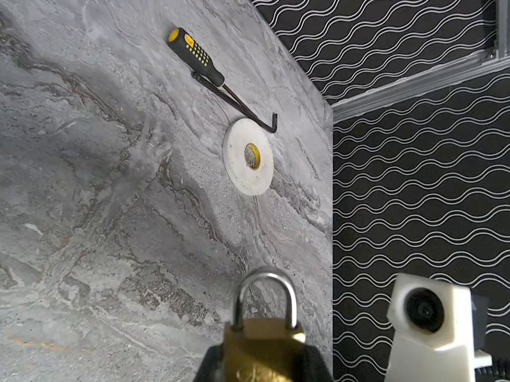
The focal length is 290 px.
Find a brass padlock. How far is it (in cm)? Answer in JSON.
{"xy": [262, 341], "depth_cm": 8.4}
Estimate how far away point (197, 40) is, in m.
0.423
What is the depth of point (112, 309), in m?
0.281
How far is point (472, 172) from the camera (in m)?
0.610
